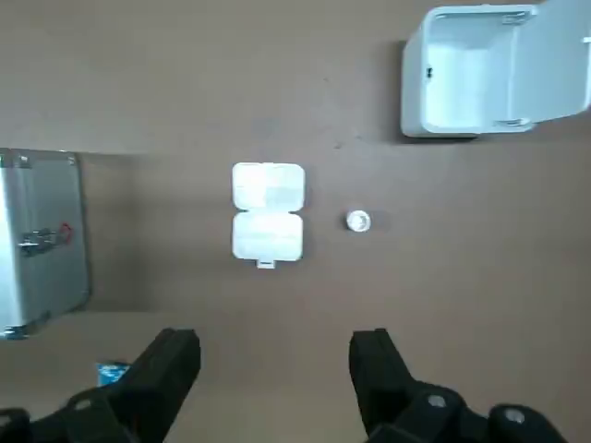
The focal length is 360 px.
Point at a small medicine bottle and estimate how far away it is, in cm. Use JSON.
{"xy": [357, 220], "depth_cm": 56.5}
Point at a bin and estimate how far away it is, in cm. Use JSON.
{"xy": [480, 72], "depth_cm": 53.8}
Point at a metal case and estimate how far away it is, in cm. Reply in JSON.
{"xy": [41, 239], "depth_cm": 47.3}
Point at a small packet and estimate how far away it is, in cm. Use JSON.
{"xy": [111, 371], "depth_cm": 63.8}
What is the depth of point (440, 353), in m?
0.617
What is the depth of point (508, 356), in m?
0.613
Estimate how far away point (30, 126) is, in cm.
57.6
